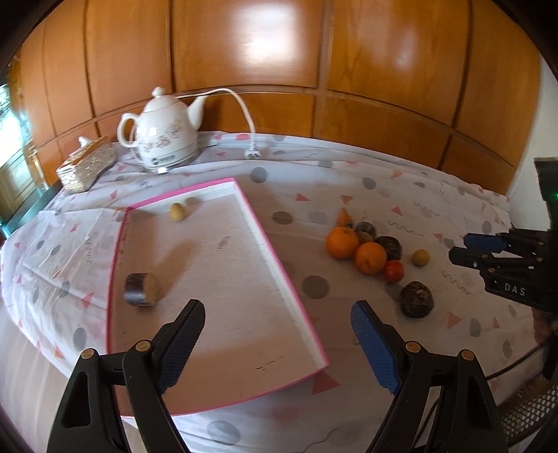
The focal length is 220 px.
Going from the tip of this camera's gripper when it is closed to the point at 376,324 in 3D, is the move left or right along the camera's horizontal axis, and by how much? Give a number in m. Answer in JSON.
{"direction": "right", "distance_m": 0.046}

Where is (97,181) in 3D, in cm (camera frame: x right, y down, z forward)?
(-50.4, -17.2, 42.3)

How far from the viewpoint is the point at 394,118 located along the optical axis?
41.5cm

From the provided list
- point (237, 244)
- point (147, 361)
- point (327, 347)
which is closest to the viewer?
point (147, 361)

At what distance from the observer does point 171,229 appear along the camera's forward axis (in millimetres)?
285

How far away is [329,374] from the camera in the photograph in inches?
6.47

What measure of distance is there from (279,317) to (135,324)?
0.157 m

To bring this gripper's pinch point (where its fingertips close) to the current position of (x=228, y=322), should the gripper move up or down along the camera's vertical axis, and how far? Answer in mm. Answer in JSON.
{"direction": "down", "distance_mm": 43}

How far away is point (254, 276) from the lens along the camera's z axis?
0.771 ft

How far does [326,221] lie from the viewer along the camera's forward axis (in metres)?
0.314

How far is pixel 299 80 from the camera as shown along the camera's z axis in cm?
39.5

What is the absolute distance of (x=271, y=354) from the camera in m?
0.175

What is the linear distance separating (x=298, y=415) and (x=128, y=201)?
0.435 m

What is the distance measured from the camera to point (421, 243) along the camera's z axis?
297 mm

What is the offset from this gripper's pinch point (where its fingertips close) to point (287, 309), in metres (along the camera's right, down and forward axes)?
(0.010, 0.032, 0.078)

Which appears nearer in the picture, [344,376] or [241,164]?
[344,376]

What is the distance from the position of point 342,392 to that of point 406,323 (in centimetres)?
10.9

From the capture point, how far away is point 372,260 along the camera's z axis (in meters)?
0.232

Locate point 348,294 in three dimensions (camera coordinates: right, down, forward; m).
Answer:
(0.079, 0.058, 0.227)

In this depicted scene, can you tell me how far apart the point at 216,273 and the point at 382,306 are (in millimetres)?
194

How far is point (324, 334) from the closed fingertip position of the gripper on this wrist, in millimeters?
95

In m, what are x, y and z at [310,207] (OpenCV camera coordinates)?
(0.053, -0.057, 0.336)

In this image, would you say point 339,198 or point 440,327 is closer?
point 440,327

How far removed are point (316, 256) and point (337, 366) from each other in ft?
0.444

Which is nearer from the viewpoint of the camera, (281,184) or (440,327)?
(440,327)

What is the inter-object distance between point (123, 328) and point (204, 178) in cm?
28.3

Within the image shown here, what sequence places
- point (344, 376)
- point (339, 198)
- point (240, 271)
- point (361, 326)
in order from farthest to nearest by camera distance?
point (339, 198) → point (240, 271) → point (344, 376) → point (361, 326)
